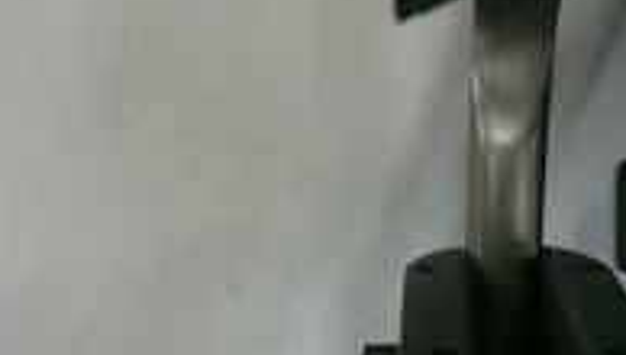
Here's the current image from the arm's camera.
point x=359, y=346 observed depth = 0.141 m.
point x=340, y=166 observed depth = 0.140 m.
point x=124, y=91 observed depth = 0.139 m.
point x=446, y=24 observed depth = 0.141 m.
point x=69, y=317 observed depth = 0.139 m.
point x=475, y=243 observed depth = 0.090 m.
